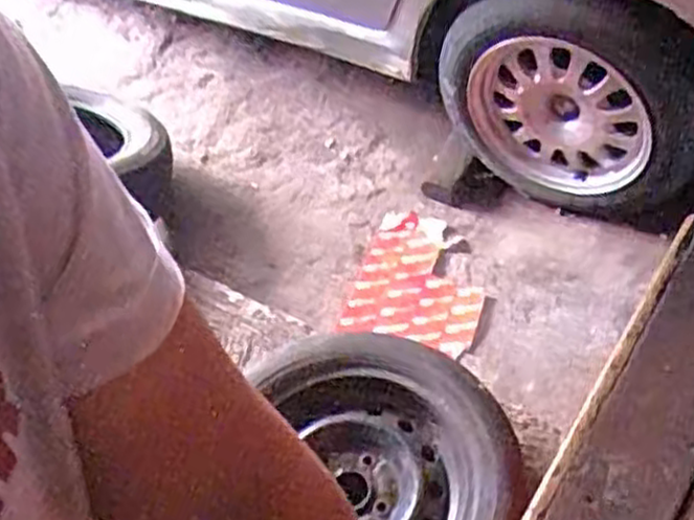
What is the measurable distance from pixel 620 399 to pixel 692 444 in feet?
0.24

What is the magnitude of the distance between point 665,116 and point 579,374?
520 millimetres

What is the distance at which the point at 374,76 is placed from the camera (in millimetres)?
1934

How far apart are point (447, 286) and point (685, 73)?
628 millimetres

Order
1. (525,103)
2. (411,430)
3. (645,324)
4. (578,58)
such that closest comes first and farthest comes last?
(645,324) → (411,430) → (578,58) → (525,103)

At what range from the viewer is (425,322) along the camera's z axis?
166.4 cm

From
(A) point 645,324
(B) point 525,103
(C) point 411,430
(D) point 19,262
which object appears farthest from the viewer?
(B) point 525,103

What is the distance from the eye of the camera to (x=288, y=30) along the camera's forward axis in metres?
1.91

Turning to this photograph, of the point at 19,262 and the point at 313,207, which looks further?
the point at 313,207

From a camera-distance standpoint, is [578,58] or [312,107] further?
[312,107]

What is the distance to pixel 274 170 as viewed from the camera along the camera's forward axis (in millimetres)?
1991

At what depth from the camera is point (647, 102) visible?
150.3cm

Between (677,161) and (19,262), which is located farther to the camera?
(677,161)

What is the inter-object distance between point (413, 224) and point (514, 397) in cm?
49.1

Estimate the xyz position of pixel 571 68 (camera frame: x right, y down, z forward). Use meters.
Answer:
(0.423, -0.362, 1.513)

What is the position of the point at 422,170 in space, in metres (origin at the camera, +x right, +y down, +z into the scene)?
(0.180, -0.215, 1.935)

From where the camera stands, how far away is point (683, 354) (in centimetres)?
78.5

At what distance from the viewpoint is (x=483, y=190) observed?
6.176 feet

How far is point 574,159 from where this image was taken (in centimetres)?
169.9

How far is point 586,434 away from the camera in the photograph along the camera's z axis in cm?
73.4

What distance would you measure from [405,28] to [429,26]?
2.30 inches

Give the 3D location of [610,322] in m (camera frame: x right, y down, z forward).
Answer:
(0.540, 0.129, 1.644)

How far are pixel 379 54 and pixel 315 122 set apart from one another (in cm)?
33.0
